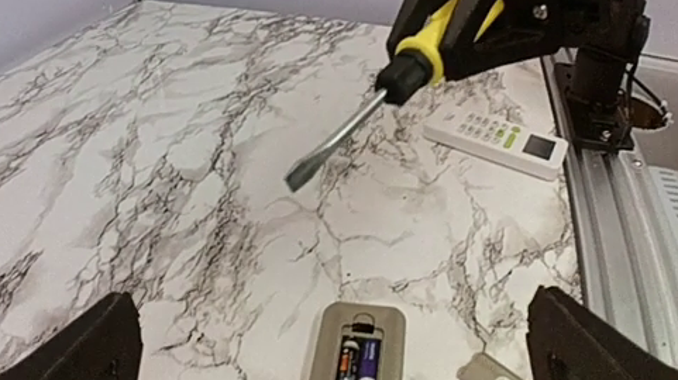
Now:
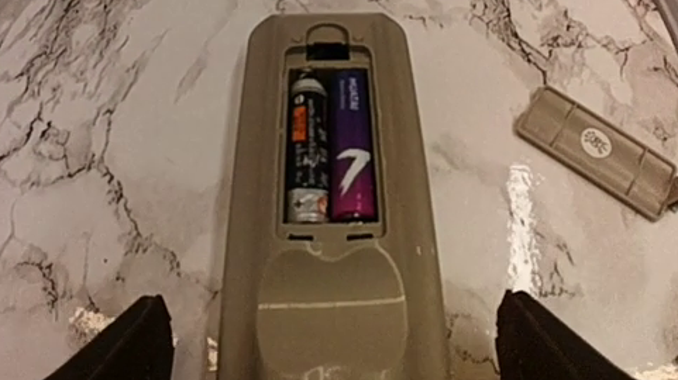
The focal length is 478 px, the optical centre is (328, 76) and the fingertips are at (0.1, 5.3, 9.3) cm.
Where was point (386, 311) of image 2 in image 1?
out of view
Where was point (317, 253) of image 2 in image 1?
out of view
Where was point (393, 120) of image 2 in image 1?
[389, 365]
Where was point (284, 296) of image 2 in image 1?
out of view
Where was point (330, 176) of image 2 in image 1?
out of view
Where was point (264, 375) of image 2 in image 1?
out of view
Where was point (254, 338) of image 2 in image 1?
out of view
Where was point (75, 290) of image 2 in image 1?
out of view
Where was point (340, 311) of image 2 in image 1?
out of view
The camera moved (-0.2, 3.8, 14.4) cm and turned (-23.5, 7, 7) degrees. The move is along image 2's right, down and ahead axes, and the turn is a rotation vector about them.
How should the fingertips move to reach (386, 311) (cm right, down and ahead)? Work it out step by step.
In image 1: out of view, so can't triangulate
Estimated depth: about 8.2 cm
Right of the camera: about 1.1 cm
Down from the camera: about 4.4 cm
From the fingertips = (right, down, depth) - fingertips = (1.1, 4.4, 8.2) - (0.1, 5.3, 9.3) = (1.0, -0.9, -1.1) cm
If I closed now, would that point be between the fingertips? maybe
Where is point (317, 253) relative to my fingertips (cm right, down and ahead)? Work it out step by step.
In image 1: out of view, so can't triangulate
Estimated depth: about 9.4 cm
Right of the camera = (x - centre x) * depth / focal length = (317 - 328) * 9.4 / 478 = -0.2 cm
Down from the camera = (y - centre y) * depth / focal length = (253 - 76) * 9.4 / 478 = 3.5 cm
From the fingertips = (right, down, depth) - fingertips = (-0.2, 3.5, 9.4) - (0.1, 5.3, 9.3) = (-0.3, -1.8, 0.1) cm
If I closed now, would that point be between the fingertips? maybe
